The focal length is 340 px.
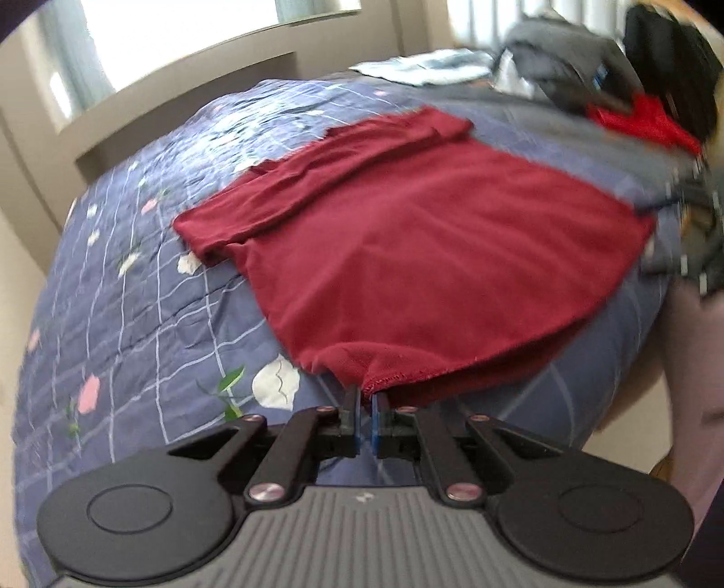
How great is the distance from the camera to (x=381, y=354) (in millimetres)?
217

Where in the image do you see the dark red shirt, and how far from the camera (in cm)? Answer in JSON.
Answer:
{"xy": [407, 253], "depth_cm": 29.2}

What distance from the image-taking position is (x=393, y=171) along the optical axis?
0.41 meters

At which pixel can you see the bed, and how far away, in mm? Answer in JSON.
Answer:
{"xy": [135, 316], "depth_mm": 340}

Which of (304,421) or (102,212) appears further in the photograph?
(102,212)

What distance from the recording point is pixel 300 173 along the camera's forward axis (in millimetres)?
430

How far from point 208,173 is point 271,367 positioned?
53.9 cm

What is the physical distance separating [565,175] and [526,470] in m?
0.42

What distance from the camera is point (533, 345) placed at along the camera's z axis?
21.8 centimetres

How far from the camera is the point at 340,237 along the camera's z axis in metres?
0.33

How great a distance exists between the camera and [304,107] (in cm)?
75.0

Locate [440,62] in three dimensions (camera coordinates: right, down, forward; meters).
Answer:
(0.294, -0.977, 1.015)

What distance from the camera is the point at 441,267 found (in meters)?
0.27

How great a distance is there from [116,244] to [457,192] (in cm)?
58.5

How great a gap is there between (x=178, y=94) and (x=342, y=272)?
177.9 cm

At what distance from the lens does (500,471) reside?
0.07 m

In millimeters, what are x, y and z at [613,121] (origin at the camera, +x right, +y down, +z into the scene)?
(591, -455, 532)

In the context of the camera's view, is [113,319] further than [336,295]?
Yes
